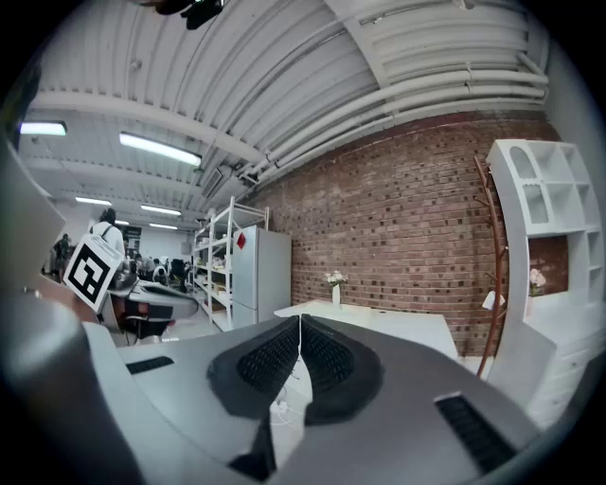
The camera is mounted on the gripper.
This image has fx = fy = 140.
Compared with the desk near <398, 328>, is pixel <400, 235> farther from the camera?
yes

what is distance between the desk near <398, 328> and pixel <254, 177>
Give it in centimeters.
~261.3cm

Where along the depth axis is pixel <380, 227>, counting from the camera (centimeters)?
~117.9cm

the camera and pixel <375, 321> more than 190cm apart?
no

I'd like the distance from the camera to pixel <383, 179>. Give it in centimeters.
~117.7cm

